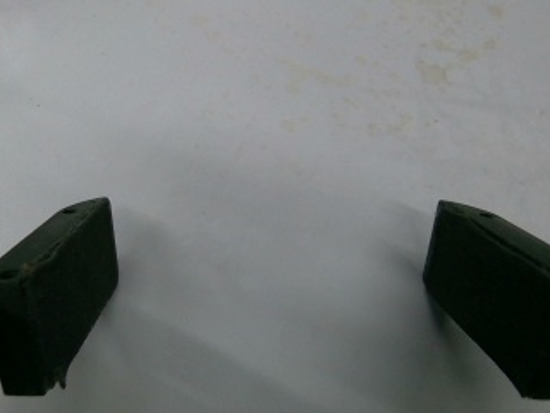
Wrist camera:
### From the camera, how far is the point at (105, 95)?
4.9 inches

### From the camera, how far is the point at (317, 226)?
4.3 inches

### From the camera, how far is the point at (42, 215)?
4.0 inches

### From the camera, how far is the point at (177, 83)?
5.1 inches

### From the camera, how far is the point at (145, 159)?
4.5 inches

### From the camera, how far is the point at (78, 207)?
3.1 inches

### How far away does the point at (377, 136) sit from the point where this was shot?
5.0 inches

